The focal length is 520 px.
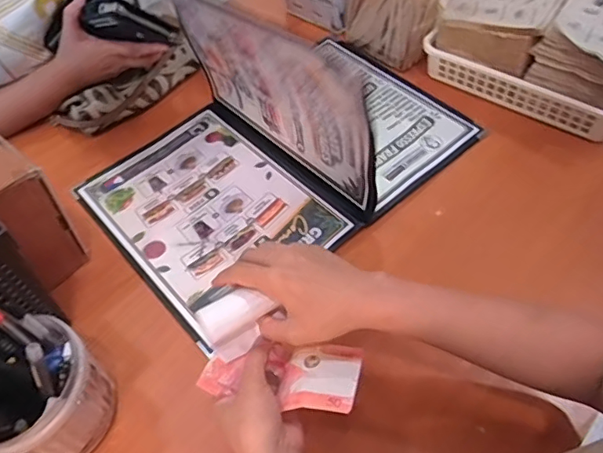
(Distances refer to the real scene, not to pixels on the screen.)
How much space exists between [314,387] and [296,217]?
0.247 meters

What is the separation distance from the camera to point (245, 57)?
1.875ft

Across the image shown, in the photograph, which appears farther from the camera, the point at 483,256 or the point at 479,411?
the point at 483,256

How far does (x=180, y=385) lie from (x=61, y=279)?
0.193 meters

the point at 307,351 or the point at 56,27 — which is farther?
the point at 56,27

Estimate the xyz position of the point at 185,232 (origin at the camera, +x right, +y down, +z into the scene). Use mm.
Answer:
(-142, 7, 630)

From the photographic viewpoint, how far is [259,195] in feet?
2.135

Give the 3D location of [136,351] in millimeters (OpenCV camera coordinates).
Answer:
(-174, 131, 546)

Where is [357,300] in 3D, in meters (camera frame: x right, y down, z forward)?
(0.044, 0.058, 0.408)

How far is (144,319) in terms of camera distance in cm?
56.6

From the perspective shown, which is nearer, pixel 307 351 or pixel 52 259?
pixel 307 351

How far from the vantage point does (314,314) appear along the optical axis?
0.411 metres

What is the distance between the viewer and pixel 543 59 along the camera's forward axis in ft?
2.143

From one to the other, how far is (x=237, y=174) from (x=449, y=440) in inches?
15.57

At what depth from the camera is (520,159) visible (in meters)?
0.663

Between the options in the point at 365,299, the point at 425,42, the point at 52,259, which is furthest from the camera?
the point at 425,42

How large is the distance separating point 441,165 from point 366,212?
133 millimetres

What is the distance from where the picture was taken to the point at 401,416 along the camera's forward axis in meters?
0.495

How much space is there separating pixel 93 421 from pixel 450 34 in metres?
0.642

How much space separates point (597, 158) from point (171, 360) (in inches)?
23.05

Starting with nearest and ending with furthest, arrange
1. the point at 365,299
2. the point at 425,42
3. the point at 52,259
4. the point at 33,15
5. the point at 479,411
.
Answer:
the point at 365,299 < the point at 479,411 < the point at 52,259 < the point at 33,15 < the point at 425,42

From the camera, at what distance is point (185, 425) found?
1.634ft

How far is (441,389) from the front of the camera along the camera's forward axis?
501 millimetres
